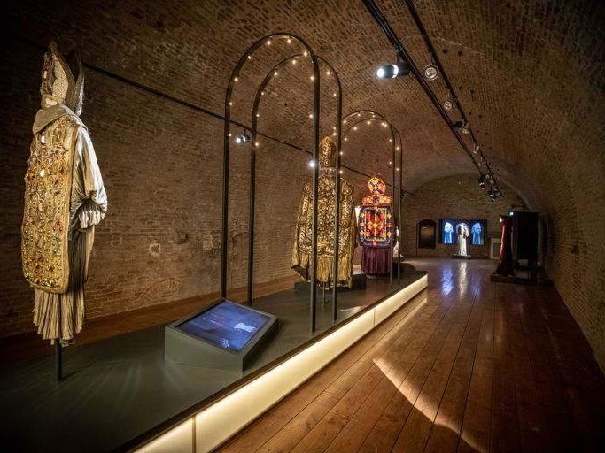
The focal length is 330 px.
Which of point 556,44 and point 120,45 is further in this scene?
point 120,45

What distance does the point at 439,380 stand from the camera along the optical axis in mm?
3379

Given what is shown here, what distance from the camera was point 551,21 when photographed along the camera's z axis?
3.41 metres

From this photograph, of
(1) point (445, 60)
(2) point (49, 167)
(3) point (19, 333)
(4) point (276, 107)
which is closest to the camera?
(2) point (49, 167)

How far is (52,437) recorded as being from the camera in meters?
1.66

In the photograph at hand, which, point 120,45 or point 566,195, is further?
point 566,195

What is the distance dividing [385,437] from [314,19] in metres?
5.66

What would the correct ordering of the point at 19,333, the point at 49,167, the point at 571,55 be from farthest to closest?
the point at 19,333, the point at 571,55, the point at 49,167

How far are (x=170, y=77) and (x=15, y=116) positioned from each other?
2169 mm

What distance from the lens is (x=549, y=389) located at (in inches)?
128

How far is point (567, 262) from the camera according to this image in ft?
23.4

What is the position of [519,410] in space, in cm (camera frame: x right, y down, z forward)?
(182, 154, 284)

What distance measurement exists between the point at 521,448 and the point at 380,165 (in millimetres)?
12019

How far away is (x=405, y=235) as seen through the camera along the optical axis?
20.2m

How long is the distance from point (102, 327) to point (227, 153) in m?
3.10

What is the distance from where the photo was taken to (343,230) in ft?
17.5

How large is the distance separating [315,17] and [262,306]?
14.9 feet

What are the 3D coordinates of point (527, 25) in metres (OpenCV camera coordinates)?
(2.57, -2.30, 3.87)

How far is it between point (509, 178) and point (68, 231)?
652 inches

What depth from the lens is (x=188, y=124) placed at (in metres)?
5.98

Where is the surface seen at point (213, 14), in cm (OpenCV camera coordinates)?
(-126, -302, 471)

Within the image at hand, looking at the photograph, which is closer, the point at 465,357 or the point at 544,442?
the point at 544,442

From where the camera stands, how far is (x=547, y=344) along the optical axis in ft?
15.2
